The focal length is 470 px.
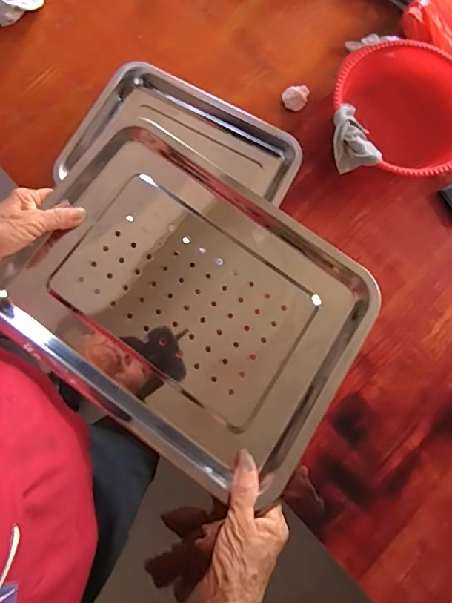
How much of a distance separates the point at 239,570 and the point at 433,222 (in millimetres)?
593

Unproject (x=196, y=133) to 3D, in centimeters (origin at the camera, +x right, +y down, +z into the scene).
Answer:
(-5.2, -29.5, 76.9)

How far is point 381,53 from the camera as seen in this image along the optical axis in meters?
0.729

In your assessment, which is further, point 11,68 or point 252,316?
point 11,68

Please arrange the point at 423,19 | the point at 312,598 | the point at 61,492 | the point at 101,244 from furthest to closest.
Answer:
the point at 312,598 → the point at 423,19 → the point at 101,244 → the point at 61,492

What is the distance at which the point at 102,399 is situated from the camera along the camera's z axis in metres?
0.481

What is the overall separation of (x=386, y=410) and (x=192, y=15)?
0.746 meters

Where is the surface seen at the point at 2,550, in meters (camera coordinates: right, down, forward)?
(-0.129, 0.136, 0.303)

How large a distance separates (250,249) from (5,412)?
276 millimetres

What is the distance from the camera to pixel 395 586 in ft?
2.478

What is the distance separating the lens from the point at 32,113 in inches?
29.80

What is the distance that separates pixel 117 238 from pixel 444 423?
57.4 centimetres

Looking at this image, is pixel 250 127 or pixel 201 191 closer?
pixel 201 191

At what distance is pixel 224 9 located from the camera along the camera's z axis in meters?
0.780

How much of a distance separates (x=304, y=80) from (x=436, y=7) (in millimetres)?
265

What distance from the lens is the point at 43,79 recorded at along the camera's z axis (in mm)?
760

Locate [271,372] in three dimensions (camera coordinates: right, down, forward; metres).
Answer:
(0.045, 0.064, 0.503)

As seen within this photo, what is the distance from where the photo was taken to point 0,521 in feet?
1.018

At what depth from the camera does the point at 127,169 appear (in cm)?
49.3

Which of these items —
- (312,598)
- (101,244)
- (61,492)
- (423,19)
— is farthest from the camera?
(312,598)

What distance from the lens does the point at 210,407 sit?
492 mm

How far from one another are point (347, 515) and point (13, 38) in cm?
95.0
